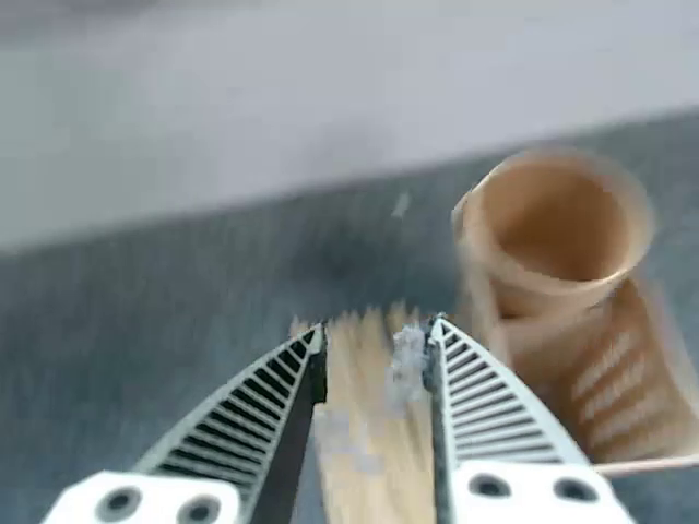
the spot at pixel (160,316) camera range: 42.0 cm.
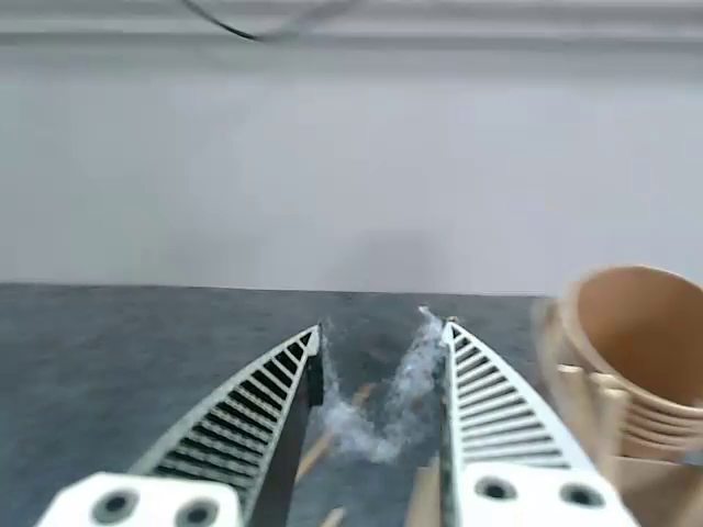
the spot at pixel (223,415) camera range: 9.7 cm.
